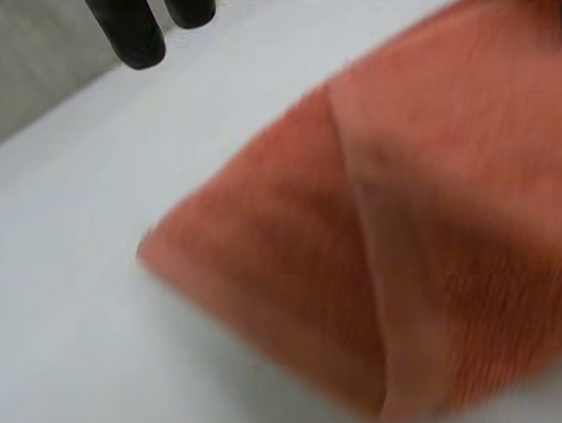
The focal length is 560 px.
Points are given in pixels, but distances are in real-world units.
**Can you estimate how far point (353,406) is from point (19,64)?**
22.2 inches

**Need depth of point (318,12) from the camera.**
17.3 inches

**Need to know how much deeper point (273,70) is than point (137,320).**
5.7 inches

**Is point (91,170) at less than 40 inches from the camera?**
yes

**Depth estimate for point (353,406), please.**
6.4 inches

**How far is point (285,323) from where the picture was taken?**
7.6 inches

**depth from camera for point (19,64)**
23.5 inches

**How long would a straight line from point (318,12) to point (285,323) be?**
12.5 inches

